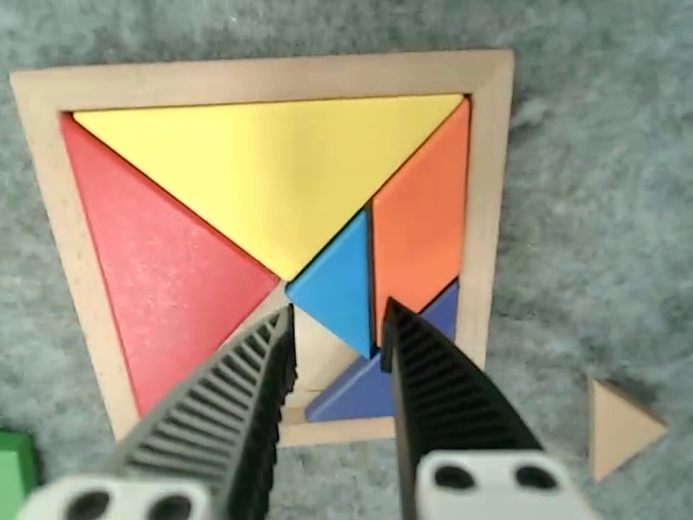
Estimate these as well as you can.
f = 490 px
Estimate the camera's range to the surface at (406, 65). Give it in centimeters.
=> 9.9
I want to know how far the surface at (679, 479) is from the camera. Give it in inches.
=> 6.4
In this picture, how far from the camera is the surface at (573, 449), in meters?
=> 0.157
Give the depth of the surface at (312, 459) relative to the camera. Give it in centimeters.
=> 16.6
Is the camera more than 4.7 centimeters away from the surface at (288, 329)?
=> Yes.
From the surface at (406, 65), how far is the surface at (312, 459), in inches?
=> 5.0
